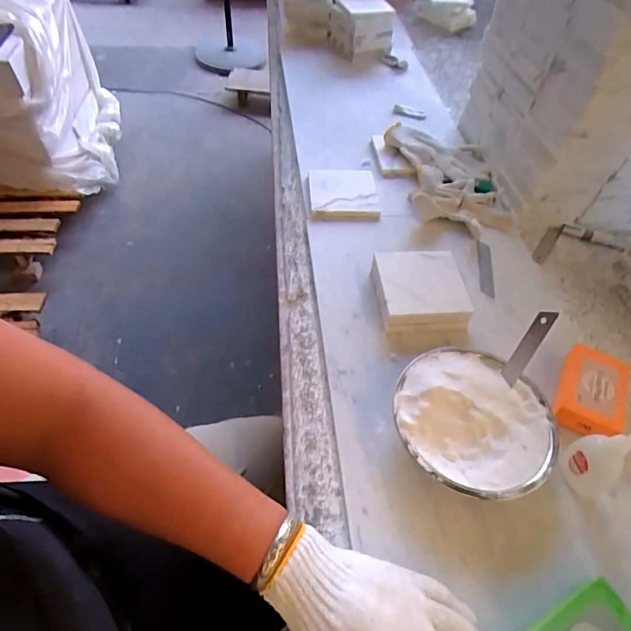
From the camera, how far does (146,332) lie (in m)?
1.548

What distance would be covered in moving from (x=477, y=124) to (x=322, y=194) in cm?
35.3

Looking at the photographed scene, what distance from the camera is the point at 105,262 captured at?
1.728 m

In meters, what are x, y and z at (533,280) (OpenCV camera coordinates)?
(0.291, -0.046, 0.598)

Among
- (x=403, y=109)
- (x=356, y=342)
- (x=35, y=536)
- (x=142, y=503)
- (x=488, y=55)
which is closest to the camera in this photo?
(x=142, y=503)

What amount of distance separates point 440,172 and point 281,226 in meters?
0.281

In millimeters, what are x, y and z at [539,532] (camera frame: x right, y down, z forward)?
(199, 192, 398)

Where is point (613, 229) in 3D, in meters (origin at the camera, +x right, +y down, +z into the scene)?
(0.465, -0.134, 0.695)

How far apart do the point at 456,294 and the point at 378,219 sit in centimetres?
19.6

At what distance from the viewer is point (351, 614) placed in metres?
0.310

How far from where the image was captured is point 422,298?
520mm

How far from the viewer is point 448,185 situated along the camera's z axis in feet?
2.259

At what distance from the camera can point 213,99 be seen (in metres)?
2.482

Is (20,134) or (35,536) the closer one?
(35,536)

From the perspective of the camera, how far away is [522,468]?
1.313ft

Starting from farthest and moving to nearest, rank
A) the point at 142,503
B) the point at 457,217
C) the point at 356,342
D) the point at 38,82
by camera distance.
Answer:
the point at 38,82 > the point at 457,217 > the point at 356,342 > the point at 142,503

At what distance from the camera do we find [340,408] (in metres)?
0.470

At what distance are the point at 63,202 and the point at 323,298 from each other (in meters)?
1.587

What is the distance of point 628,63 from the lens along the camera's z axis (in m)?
0.501

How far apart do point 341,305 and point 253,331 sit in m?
1.030

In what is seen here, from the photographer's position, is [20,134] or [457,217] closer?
[457,217]

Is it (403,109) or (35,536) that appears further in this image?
(403,109)

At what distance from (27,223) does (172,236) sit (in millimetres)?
501
